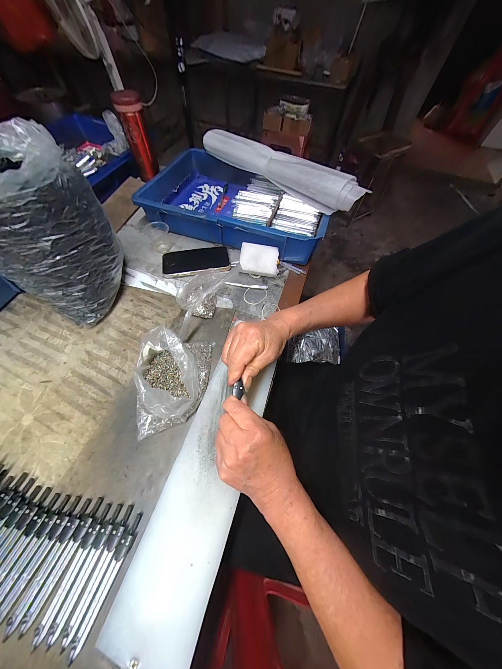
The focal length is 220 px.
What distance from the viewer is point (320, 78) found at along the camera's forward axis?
108.4cm

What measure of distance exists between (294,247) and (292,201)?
0.122 metres

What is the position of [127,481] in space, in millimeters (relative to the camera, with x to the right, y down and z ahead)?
(-161, 191, 281)

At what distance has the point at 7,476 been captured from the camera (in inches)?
10.76

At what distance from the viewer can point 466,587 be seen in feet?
0.417

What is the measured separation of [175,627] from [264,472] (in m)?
0.178

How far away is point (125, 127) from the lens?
0.501m

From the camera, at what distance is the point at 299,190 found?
465 millimetres

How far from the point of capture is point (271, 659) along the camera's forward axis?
36.4 cm

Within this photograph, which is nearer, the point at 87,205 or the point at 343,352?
the point at 87,205

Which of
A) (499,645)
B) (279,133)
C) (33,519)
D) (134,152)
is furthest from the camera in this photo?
(279,133)

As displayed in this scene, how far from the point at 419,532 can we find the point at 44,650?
0.362m

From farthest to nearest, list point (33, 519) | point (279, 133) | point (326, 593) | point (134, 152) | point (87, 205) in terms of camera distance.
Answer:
point (279, 133) > point (134, 152) > point (87, 205) > point (33, 519) > point (326, 593)

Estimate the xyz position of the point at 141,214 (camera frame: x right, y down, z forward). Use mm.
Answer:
(-275, -301, 545)

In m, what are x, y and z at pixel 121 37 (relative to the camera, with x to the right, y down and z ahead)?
(-0.694, -1.596, 1.166)

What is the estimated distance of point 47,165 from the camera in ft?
0.900

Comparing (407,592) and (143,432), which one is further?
(143,432)

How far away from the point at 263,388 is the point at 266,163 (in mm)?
488

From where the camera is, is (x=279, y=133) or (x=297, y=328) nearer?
(x=297, y=328)

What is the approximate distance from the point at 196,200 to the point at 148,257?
23.7cm

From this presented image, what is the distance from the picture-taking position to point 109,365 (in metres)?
0.360

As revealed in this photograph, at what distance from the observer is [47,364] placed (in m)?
0.354

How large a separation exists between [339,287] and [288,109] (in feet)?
4.569
